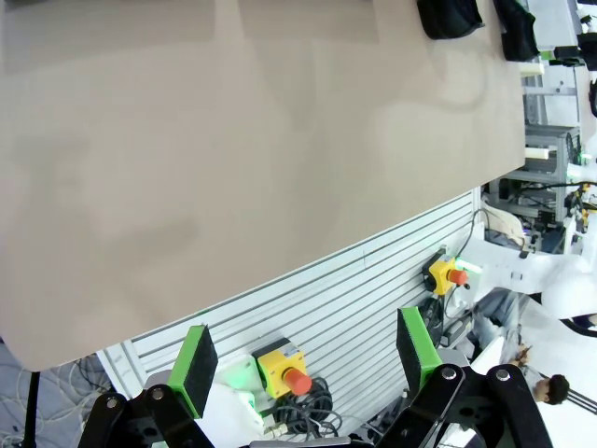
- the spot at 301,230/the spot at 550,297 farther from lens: The spot at 550,297.
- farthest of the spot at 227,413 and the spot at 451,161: The spot at 451,161.
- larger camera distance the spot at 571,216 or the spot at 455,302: The spot at 571,216.
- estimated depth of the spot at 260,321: 57.6 centimeters.
